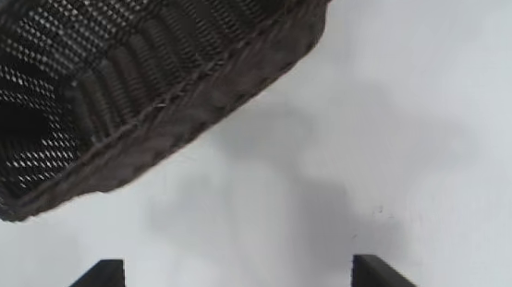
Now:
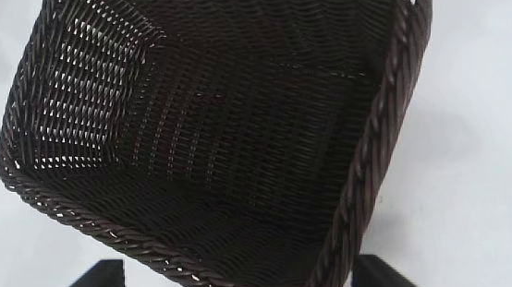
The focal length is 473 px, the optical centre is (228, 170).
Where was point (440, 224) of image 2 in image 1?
[439, 231]
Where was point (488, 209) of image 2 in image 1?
[486, 216]
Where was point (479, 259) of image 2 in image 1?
[478, 265]
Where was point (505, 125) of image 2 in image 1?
[501, 132]
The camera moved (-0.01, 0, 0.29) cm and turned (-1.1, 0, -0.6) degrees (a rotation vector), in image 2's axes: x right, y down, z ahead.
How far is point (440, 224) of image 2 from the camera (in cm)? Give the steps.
In image 1: (439, 231)
Lens distortion: small
Corrected for the turn = (439, 231) rotated by (1.1, 0, 0.6) degrees = (438, 224)
Parallax in x = 438 − 440 = -2 px, too small to triangulate
Depth by eye ≈ 30.5 cm
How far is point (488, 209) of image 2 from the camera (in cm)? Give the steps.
In image 1: (486, 216)
Lens distortion: small
Corrected for the turn = (486, 216) rotated by (1.1, 0, 0.6) degrees = (485, 210)
Parallax in x = 485 − 488 = -3 px, too small to triangulate
Depth by eye ≈ 29.6 cm
